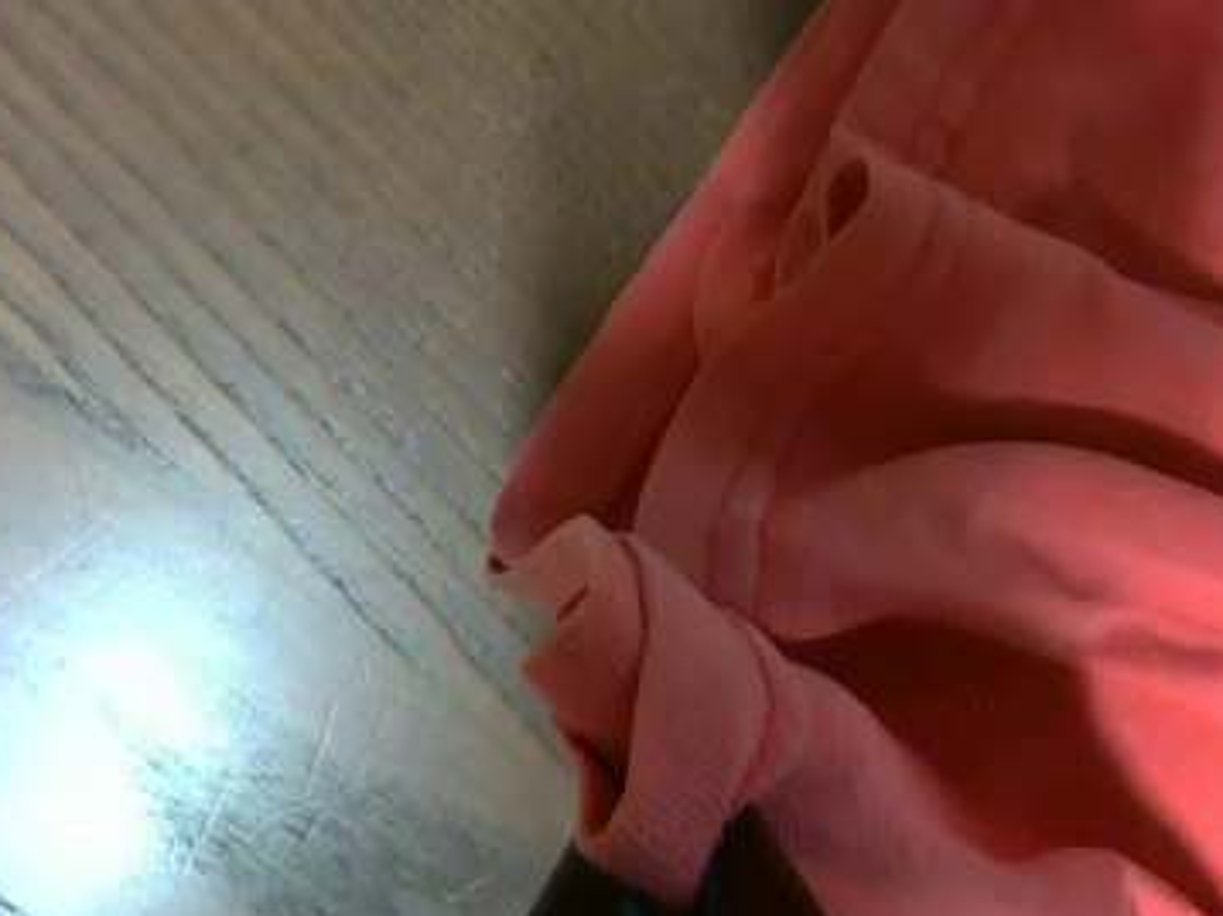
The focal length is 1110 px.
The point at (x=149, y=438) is 0.0 cm above the table.
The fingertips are 9.2 cm off the table.
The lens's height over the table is 18.2 cm.
